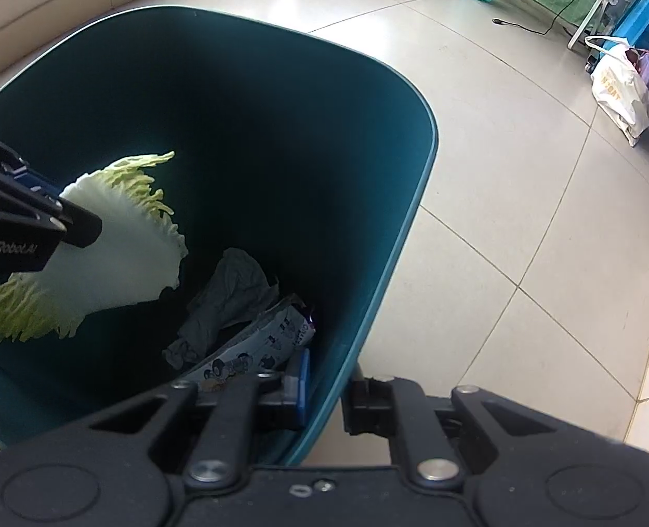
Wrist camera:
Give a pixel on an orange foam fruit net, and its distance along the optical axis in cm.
I can't answer that: there isn't an orange foam fruit net in the photo.
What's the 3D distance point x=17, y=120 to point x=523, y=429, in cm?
26.6 cm
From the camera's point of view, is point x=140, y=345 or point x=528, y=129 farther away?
Point x=528, y=129
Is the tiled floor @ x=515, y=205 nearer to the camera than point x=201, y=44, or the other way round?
Point x=201, y=44
